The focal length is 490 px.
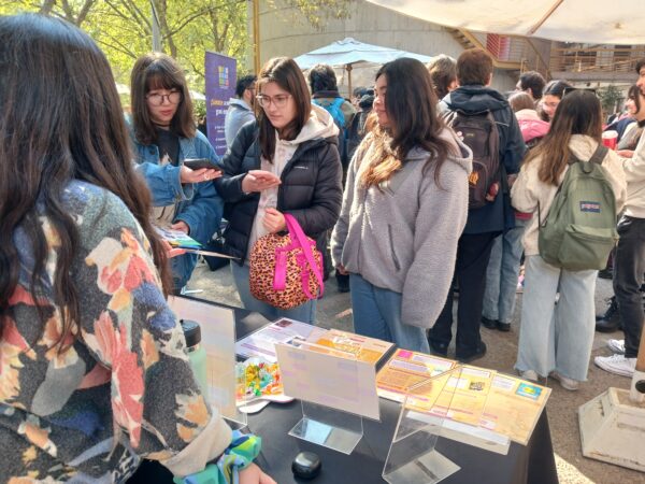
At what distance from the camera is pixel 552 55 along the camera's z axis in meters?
18.2

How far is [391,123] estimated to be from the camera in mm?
2068

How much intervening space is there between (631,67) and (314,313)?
18722 millimetres

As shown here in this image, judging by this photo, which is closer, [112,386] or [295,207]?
[112,386]

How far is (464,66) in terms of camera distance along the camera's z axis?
9.88 feet

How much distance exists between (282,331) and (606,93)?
1743 centimetres

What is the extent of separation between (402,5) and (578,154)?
1364 millimetres

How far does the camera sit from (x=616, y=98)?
15125 millimetres

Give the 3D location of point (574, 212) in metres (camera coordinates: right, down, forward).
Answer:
(1.36, -0.16, 2.63)

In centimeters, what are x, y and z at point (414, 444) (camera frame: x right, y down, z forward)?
(23, 51, 122)

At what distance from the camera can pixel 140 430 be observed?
837mm

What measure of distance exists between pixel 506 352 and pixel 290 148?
7.48 feet

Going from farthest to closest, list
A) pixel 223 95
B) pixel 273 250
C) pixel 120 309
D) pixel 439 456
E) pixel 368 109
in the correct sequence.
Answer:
pixel 223 95
pixel 368 109
pixel 273 250
pixel 439 456
pixel 120 309

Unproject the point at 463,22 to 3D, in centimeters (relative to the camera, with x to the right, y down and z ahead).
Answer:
(91, -142, 316)

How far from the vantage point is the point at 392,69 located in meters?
2.04

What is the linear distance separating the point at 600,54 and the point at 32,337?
2134cm

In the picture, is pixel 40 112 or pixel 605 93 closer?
pixel 40 112

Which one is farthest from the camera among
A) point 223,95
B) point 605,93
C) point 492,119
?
point 605,93

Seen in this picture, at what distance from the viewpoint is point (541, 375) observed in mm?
3051

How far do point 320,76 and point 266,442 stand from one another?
13.0 ft

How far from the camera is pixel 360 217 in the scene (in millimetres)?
2242

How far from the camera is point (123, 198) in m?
0.86

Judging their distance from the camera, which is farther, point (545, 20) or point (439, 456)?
point (545, 20)
